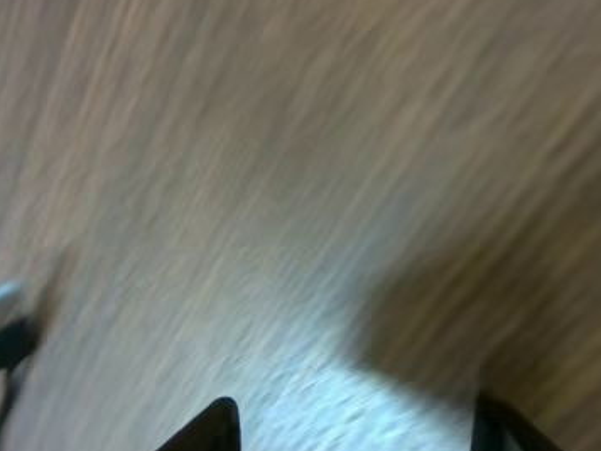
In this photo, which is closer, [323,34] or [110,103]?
[323,34]

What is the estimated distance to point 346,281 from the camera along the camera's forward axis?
0.110 m

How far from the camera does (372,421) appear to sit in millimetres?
110

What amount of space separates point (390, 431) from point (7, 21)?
15.4 cm

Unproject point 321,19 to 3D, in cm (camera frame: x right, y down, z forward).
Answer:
(0.4, -4.0, 10.6)

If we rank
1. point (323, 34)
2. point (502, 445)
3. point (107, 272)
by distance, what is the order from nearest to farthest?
point (502, 445) < point (323, 34) < point (107, 272)

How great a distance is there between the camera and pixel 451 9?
0.299 ft

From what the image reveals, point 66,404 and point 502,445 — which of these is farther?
point 66,404

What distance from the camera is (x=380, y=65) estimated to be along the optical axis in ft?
0.329

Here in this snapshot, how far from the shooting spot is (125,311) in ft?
0.498

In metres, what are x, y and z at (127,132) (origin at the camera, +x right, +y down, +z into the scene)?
(-0.043, -0.023, 0.143)

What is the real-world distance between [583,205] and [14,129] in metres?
0.159

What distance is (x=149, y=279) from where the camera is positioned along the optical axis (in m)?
0.144

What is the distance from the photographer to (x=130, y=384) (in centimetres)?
15.4

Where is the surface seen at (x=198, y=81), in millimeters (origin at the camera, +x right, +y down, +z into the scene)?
(-23, -32, 127)

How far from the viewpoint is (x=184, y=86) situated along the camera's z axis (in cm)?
13.0

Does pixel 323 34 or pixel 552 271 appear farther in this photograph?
pixel 323 34

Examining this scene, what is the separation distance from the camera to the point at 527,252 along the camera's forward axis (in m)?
0.088

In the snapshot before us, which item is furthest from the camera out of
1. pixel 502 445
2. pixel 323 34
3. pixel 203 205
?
pixel 203 205

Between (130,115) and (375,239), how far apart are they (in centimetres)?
7.3

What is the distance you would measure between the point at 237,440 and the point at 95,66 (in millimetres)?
103

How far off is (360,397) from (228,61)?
7.7cm

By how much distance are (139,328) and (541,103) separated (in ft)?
0.373
